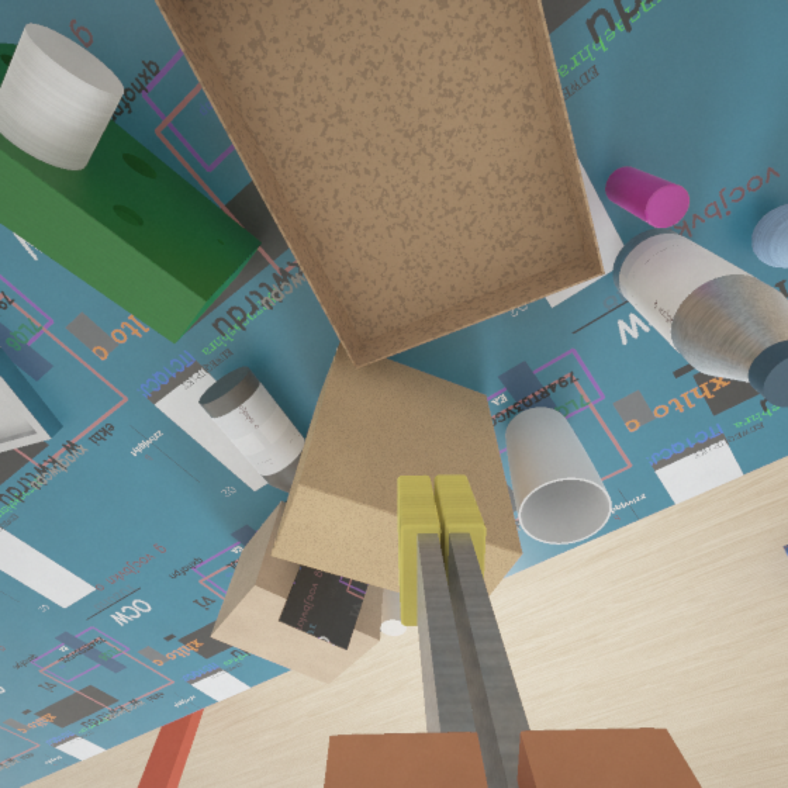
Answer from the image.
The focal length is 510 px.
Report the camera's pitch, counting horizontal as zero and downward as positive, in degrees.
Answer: 58°
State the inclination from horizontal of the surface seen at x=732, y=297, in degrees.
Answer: 68°
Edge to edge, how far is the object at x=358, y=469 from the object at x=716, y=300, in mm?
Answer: 135 millimeters
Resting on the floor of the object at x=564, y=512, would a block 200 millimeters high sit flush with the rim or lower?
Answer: nope
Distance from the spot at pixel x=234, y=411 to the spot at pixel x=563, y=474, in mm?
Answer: 260 millimeters
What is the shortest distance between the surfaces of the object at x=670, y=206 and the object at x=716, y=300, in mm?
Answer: 27 millimeters
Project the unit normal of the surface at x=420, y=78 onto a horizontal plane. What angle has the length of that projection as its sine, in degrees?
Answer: 0°
